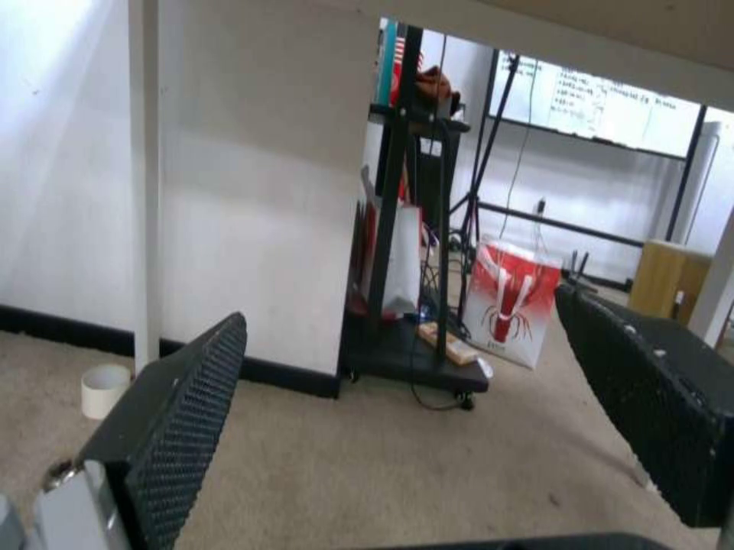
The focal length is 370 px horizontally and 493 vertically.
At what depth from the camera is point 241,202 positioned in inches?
33.02

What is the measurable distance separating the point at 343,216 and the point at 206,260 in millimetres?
329

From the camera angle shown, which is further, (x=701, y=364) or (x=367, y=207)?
(x=367, y=207)

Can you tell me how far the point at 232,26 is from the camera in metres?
0.759

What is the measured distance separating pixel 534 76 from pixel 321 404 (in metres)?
2.324

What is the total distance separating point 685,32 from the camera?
1.842ft

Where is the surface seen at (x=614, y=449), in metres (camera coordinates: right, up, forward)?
(0.688, -0.348, 1.029)

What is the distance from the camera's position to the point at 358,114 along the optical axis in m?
0.804

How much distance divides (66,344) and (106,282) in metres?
0.171

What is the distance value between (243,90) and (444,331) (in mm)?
682

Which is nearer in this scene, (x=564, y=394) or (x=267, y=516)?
(x=267, y=516)

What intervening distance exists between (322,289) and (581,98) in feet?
7.949

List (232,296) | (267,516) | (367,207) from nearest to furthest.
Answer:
(267,516)
(232,296)
(367,207)

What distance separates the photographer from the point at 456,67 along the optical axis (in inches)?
100.58

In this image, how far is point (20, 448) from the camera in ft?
2.109

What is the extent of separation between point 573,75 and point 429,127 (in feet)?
6.768

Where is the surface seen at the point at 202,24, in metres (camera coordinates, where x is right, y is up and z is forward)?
(-0.338, 0.399, 0.757)

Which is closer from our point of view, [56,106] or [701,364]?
[701,364]

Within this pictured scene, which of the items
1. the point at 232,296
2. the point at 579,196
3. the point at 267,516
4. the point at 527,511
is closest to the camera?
the point at 267,516

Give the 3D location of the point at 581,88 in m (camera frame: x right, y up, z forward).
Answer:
(1.440, 0.979, 2.474)

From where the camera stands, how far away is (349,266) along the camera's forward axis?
88.1cm

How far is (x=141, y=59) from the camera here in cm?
66.9

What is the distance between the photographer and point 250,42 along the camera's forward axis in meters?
0.766
